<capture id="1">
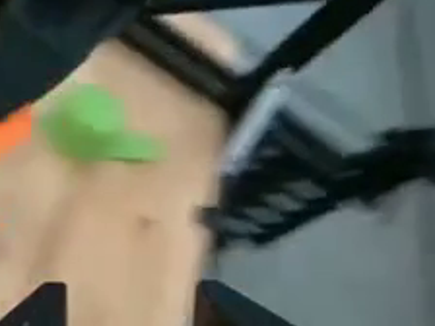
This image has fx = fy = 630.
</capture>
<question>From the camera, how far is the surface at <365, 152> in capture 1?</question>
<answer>About 1028 mm from the camera.</answer>
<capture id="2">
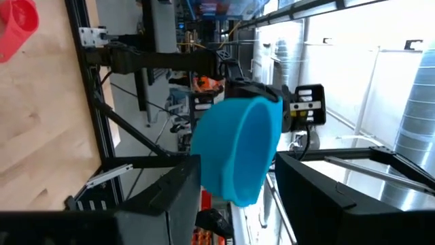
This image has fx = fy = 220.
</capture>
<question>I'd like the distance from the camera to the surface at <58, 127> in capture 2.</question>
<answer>Close to 552 mm.</answer>
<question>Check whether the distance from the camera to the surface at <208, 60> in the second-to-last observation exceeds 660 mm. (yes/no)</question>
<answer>Yes</answer>
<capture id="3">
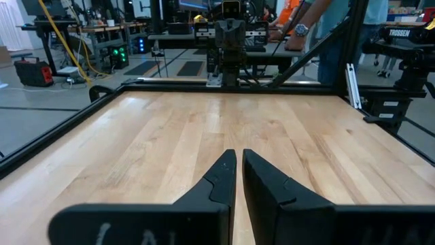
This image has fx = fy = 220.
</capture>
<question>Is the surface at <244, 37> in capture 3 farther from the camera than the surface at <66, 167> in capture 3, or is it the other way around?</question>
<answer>The surface at <244, 37> in capture 3 is deeper.</answer>
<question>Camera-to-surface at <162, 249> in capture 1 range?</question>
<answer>Somewhere near 696 mm.</answer>
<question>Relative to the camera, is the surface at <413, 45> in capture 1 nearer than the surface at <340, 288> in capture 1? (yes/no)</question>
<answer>No</answer>
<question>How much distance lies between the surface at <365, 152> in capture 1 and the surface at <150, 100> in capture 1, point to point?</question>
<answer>Estimated: 373 mm.</answer>
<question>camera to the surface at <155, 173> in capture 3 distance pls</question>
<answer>The depth is 364 mm.</answer>
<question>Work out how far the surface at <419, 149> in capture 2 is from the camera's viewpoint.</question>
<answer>About 1320 mm from the camera.</answer>
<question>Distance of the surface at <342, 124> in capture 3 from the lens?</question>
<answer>Roughly 541 mm.</answer>
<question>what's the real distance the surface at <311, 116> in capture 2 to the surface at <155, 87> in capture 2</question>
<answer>Around 1039 mm.</answer>
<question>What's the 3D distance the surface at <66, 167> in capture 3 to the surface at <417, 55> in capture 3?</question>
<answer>About 981 mm.</answer>
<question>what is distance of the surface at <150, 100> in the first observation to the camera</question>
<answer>820 mm from the camera.</answer>
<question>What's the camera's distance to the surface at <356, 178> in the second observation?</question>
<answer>About 2659 mm from the camera.</answer>
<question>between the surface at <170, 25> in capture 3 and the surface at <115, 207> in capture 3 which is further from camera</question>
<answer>The surface at <170, 25> in capture 3, it's more distant.</answer>
